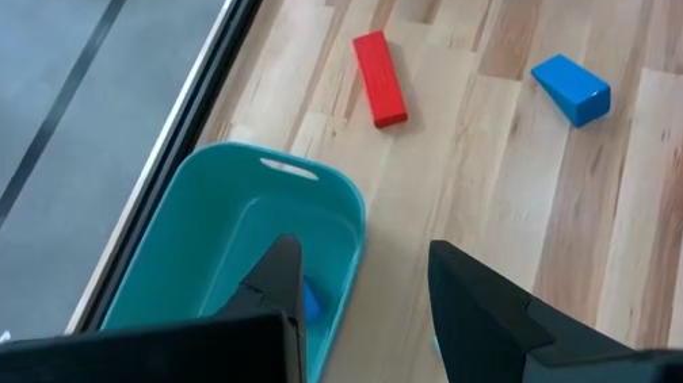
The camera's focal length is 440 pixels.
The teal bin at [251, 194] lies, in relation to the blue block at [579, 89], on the left side of it in the image.
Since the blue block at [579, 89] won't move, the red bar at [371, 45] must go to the right in the image to meet it.
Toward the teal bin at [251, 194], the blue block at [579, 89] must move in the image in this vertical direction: down.
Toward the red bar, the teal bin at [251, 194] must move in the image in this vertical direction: up.
